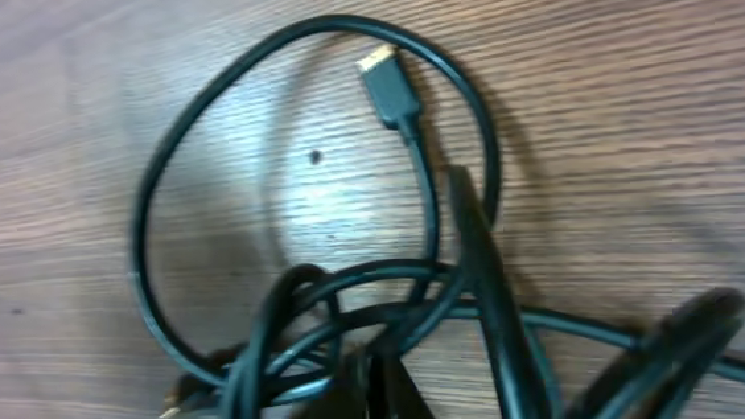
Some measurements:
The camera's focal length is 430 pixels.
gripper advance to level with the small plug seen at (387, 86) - 7.2 cm
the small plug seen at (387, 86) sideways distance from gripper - 0.5 cm right
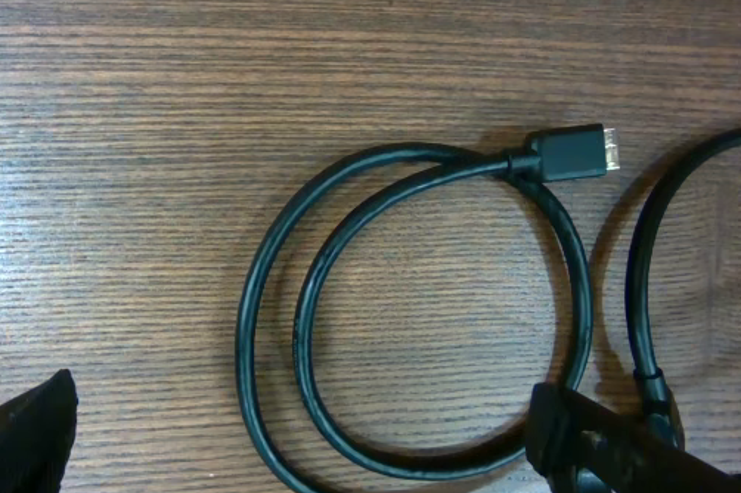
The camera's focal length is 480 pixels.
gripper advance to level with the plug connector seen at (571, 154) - 6.4 cm
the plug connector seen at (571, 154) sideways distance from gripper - 7.6 cm right
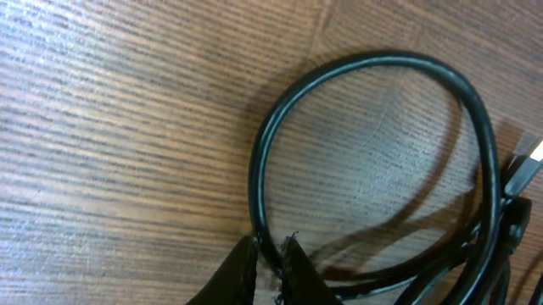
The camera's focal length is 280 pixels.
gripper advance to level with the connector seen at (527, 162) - 3.6 cm
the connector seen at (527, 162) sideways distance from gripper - 11.4 cm right
